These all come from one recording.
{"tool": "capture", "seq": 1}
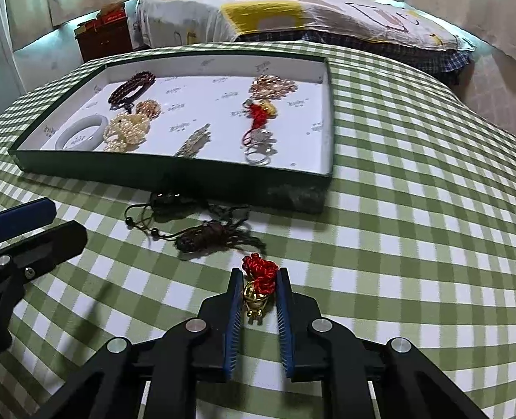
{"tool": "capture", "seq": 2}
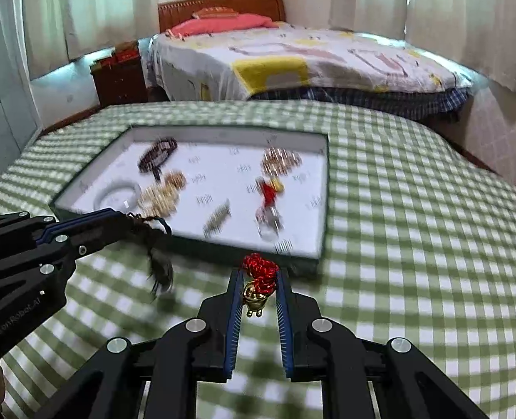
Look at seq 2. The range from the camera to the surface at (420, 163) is 14 inches.
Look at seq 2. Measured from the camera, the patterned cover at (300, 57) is 25 inches away.
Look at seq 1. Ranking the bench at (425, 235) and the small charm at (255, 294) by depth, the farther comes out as the bench.
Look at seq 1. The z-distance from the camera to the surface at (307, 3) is 21 inches.
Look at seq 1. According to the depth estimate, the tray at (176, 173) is 6 inches from the camera.
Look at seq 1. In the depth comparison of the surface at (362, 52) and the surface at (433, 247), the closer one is the surface at (433, 247).
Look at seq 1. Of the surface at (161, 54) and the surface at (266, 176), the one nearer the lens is the surface at (266, 176).
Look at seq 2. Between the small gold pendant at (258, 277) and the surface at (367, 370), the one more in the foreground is the surface at (367, 370).
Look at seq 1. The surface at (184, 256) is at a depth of 6 inches.
